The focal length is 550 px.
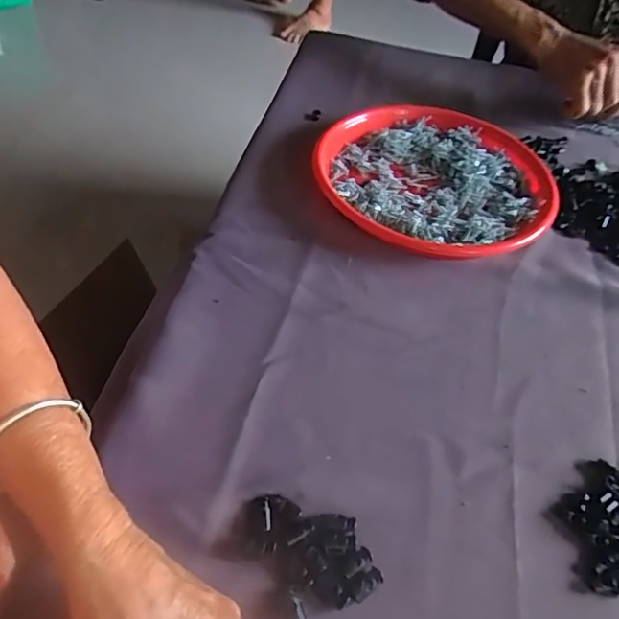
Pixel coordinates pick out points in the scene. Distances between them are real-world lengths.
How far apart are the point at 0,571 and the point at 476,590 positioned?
266 mm

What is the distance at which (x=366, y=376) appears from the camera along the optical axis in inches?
16.09

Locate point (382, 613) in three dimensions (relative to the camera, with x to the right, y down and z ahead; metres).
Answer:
(0.041, 0.171, 0.307)

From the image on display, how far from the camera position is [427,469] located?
0.364 meters

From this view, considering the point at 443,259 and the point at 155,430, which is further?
the point at 443,259

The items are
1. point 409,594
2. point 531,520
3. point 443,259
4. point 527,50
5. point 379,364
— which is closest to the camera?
point 409,594

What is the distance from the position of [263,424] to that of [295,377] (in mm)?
46

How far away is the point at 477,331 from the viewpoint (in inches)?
17.39

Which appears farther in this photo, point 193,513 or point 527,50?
point 527,50

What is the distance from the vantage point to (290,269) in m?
0.481

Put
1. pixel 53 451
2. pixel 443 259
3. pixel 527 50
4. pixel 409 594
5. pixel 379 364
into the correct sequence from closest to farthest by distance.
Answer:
pixel 53 451 → pixel 409 594 → pixel 379 364 → pixel 443 259 → pixel 527 50

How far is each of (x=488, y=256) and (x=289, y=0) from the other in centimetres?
179.6

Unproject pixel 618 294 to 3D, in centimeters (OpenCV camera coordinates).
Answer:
(27.0, -1.3, 47.9)

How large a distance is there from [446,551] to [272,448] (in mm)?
125

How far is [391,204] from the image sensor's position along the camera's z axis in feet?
1.719

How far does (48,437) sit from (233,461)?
12.9 centimetres

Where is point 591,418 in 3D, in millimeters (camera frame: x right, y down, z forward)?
(209, 80, 404)

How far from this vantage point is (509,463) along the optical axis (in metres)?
0.373

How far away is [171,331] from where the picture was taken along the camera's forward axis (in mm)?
419

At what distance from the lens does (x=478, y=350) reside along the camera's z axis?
43.2 cm

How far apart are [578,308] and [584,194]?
0.483ft

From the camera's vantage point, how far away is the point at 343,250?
502 mm
